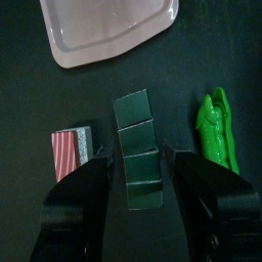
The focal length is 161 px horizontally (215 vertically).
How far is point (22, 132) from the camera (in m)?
0.201
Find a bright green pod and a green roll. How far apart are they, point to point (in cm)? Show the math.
Bright green pod: pixel (216, 128), depth ≈ 16.1 cm
Green roll: pixel (136, 148), depth ≈ 16.1 cm
Difference across the image ≈ 8.2 cm
Depth difference = 16.1 - 16.1 = 0.0 cm
Distance = √(difference across the image² + depth difference²) = √(8.2² + 0.0²) = 8.2 cm
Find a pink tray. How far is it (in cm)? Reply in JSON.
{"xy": [103, 32], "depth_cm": 18.3}
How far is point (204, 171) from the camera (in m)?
0.090
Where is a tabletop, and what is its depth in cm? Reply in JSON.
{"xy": [31, 114], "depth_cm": 19.9}
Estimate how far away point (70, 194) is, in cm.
7.9
